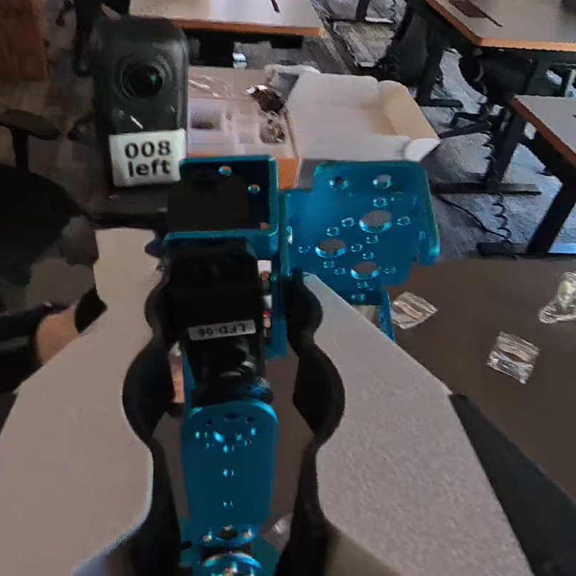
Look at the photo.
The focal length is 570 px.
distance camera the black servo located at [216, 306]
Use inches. approx. 4.8 in
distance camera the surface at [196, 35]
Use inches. approx. 91.3 in
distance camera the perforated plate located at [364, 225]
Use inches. approx. 5.5 in
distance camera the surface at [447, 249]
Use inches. approx. 104.0 in
